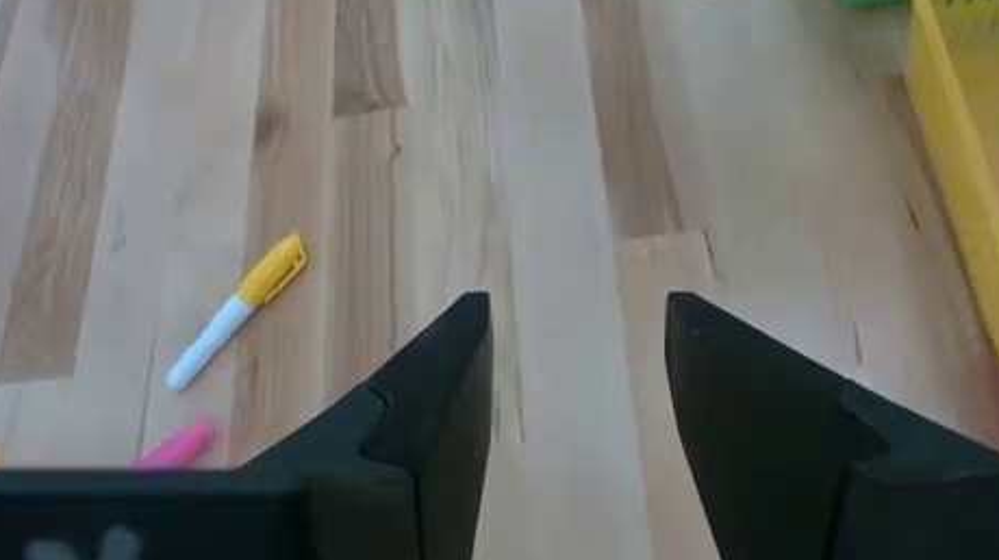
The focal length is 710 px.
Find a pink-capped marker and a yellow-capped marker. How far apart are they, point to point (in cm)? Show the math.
Pink-capped marker: at (187, 443), depth ≈ 29.8 cm
Yellow-capped marker: at (279, 268), depth ≈ 32.3 cm
Gap across the image ≈ 7.9 cm
Depth gap = 32.3 - 29.8 = 2.5 cm
Distance = √(gap across the image² + depth gap²) = √(7.9² + 2.5²) = 8.3 cm
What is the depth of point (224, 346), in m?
0.324
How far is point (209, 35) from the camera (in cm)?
39.9
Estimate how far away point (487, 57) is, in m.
0.350
